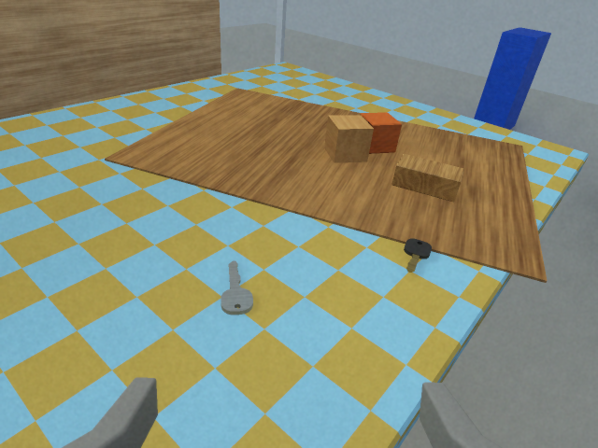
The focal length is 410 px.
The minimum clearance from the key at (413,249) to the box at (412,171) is 8.1 centimetres.
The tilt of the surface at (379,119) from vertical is 89 degrees.
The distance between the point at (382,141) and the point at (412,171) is 8.0 centimetres.
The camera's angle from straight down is 55 degrees.
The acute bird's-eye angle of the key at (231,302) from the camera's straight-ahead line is 13 degrees.
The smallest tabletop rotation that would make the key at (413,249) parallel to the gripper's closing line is 66 degrees.
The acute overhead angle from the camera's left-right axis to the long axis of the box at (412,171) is 25 degrees.
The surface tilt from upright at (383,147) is 0 degrees.
